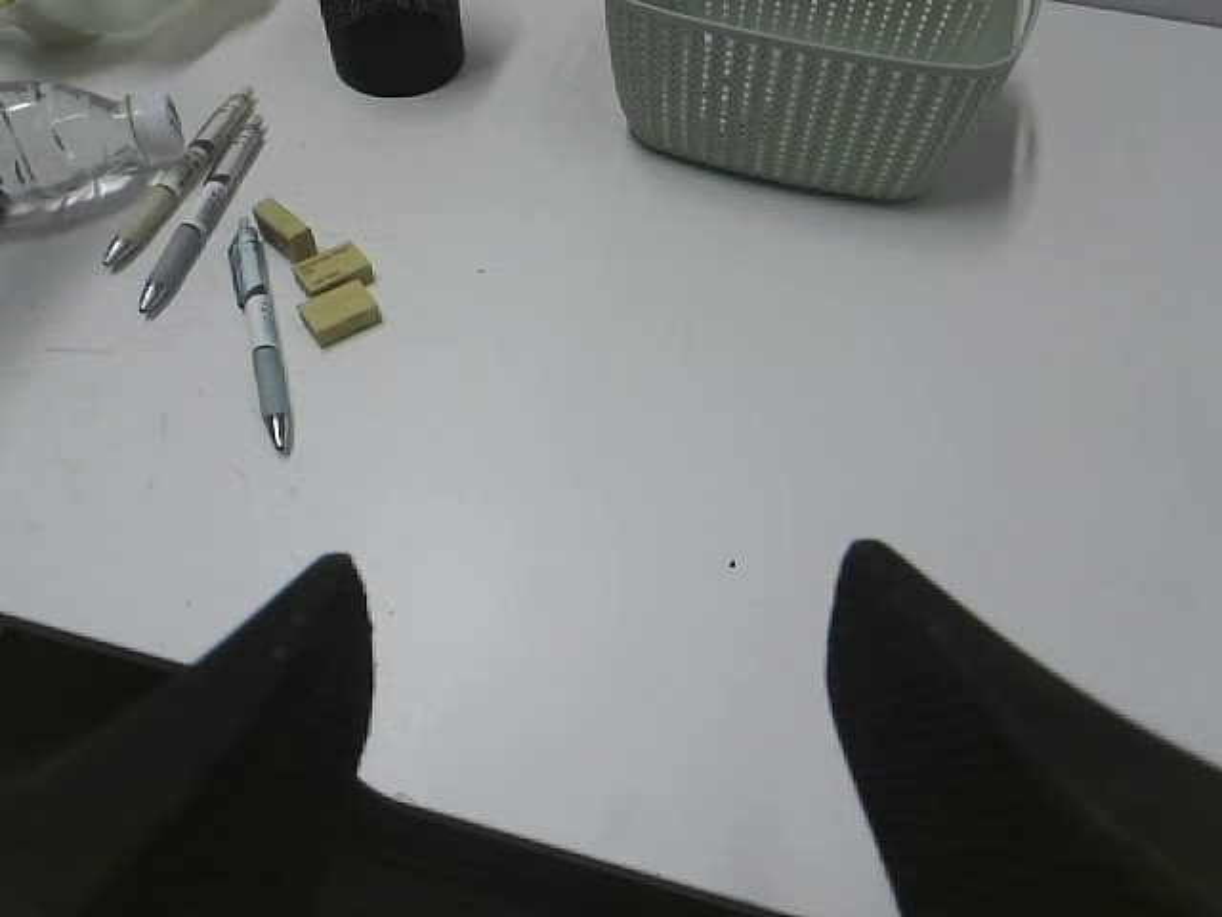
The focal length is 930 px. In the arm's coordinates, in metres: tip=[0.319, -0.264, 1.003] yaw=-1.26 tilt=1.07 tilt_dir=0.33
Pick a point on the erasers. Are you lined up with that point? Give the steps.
Erasers: pixel (314, 287)
Spot straight below the gripper: below the image
Gap right in the image ≈ -0.134 m
Gap up in the image ≈ 0.259 m
Image right, in the arm's axes = (cos(yaw), sin(yaw)) = (cos(-1.26), sin(-1.26)) = (0.306, -0.952)
Image up, in the arm's axes = (-sin(yaw), cos(yaw)) = (0.952, 0.306)
Move = gap right × image right + gap up × image up = -0.134 × (0.306, -0.952) + 0.259 × (0.952, 0.306) = (0.206, 0.207) m
Target = tip + move = (0.319, -0.264) + (0.206, 0.207) = (0.525, -0.057) m
Distance to move = √(0.206² + 0.207²) = 0.292 m
Lined up (within 0.02 m)? 0.292 ≥ 0.02, so no
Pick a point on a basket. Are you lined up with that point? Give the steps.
Basket: pixel (820, 96)
Spot straight below the gripper: below the image
Gap right in the image ≈ 0.101 m
Gap up in the image ≈ 0.330 m
Image right, in the arm's axes = (cos(yaw), sin(yaw)) = (cos(-1.26), sin(-1.26)) = (0.306, -0.952)
Image up, in the arm's axes = (-sin(yaw), cos(yaw)) = (0.952, 0.306)
Move = gap right × image right + gap up × image up = 0.101 × (0.306, -0.952) + 0.330 × (0.952, 0.306) = (0.345, 0.005) m
Target = tip + move = (0.319, -0.264) + (0.345, 0.005) = (0.664, -0.259) m
Distance to move = √(0.345² + 0.005²) = 0.345 m
Lined up (within 0.02 m)? 0.345 ≥ 0.02, so no
